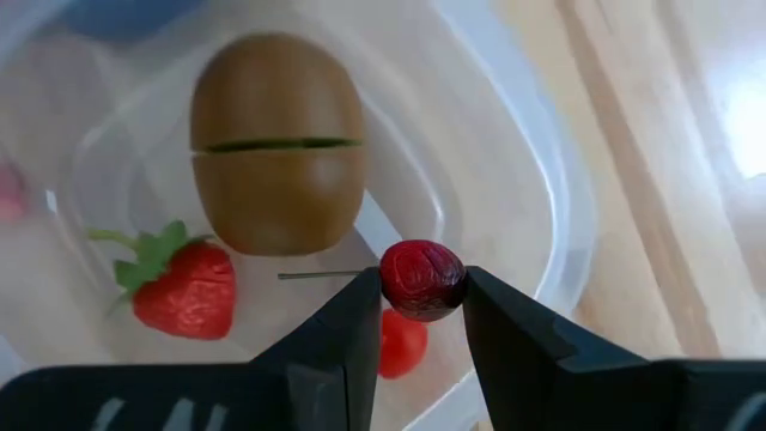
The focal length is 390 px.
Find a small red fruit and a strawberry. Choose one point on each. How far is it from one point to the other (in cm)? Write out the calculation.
Small red fruit: pixel (421, 268), depth: about 9.7 cm
Strawberry: pixel (180, 280), depth: about 12.7 cm
Difference across the image: about 7.7 cm
Depth difference = 12.7 - 9.7 = 3.0 cm
Total distance = sqrt(difference across the image^2 + depth difference^2) = sqrt(7.7^2 + 3.0^2) = 8.3 cm
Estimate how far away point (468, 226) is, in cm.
16.2
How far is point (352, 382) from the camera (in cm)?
6.5
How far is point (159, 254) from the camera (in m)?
0.131
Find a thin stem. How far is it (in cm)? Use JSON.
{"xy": [99, 235], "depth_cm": 14.4}
